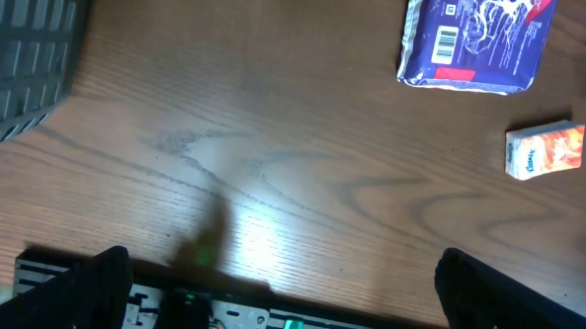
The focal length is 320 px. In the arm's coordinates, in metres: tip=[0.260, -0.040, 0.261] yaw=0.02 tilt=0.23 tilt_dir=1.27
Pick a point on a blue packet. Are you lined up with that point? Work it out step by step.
Blue packet: at (478, 23)
Spot straight below the gripper: (262, 124)
Offset right in the image ≈ 0.202 m
Offset up in the image ≈ 0.105 m
Image right, in the arm's axes = (cos(yaw), sin(yaw)) = (cos(0.02), sin(0.02)) = (1.000, 0.020)
Image up, in the arm's axes = (-sin(yaw), cos(yaw)) = (-0.020, 1.000)
Move = offset right × image right + offset up × image up = 0.202 × (1.000, 0.020) + 0.105 × (-0.020, 1.000) = (0.200, 0.109) m
Target = tip + move = (0.260, -0.040) + (0.200, 0.109) = (0.460, 0.069) m
Distance to move = √(0.200² + 0.109²) = 0.228 m
Lined up (within 0.02 m)? 0.228 ≥ 0.02, so no
